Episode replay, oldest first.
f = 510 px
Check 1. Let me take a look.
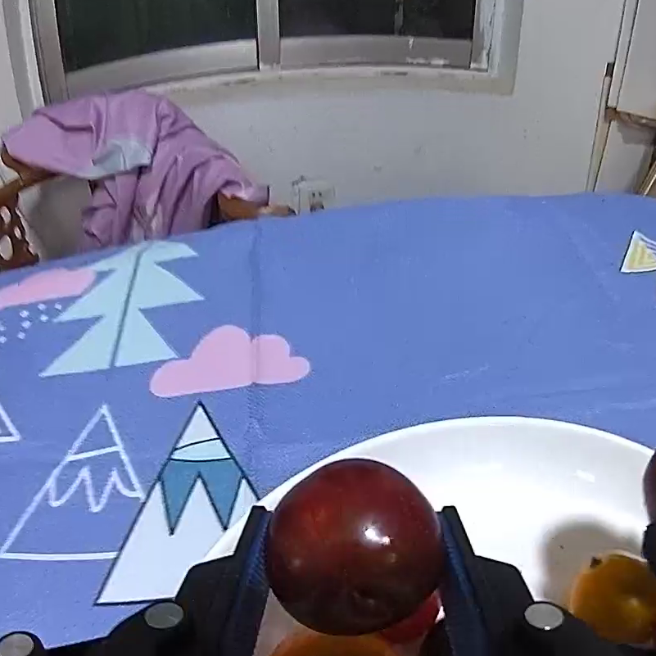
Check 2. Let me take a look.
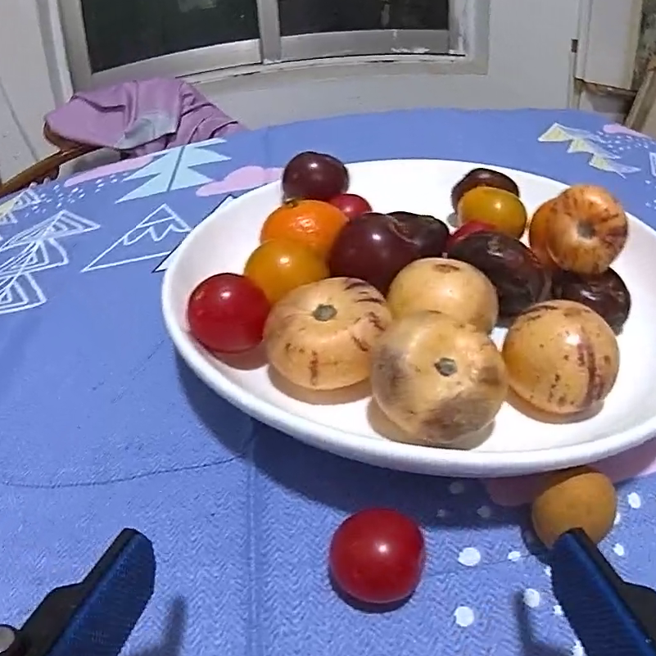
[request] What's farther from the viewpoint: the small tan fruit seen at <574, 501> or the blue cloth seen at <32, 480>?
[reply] blue cloth
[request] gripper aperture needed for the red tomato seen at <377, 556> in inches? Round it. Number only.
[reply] 1
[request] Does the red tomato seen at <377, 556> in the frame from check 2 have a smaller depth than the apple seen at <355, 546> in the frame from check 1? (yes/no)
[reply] no
